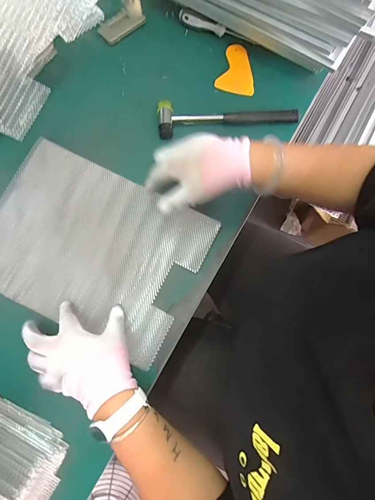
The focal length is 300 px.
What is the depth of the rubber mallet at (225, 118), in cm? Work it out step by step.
Endpoints: (158, 120), (299, 120)
Actual size ≈ 24.4 cm
Size in the image = 299 - 158 = 141 px
Depth = focal length * actual size / size in the image = 300 * 24.4 / 141 = 51.9 cm
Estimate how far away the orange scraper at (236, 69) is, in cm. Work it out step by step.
Endpoints: (236, 43), (236, 94)
Actual size ≈ 9.5 cm
Size in the image = 94 - 43 = 51 px
Depth = focal length * actual size / size in the image = 300 * 9.5 / 51 = 55.9 cm
